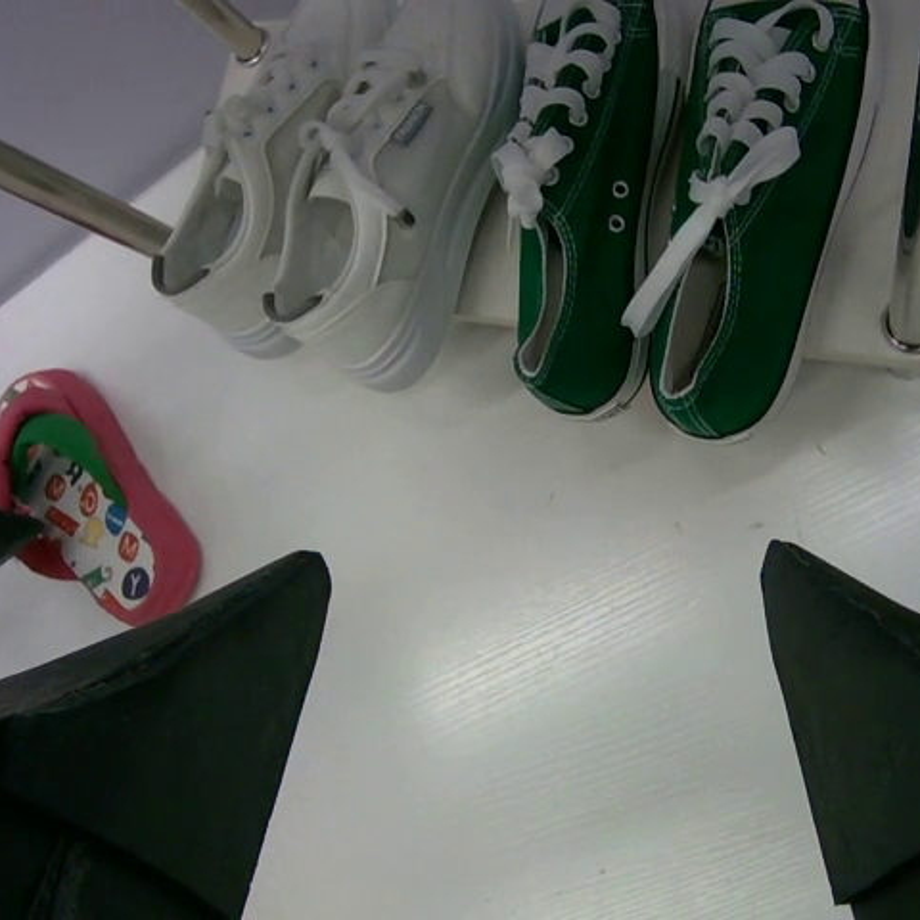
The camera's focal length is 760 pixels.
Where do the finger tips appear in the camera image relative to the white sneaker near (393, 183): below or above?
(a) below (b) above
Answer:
a
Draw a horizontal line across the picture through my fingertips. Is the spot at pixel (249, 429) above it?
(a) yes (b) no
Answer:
a
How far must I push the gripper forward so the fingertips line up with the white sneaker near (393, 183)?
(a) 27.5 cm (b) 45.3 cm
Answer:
a
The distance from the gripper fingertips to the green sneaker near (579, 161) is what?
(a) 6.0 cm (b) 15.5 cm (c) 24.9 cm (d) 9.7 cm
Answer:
c
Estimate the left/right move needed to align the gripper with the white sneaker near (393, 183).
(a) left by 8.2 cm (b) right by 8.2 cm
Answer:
a
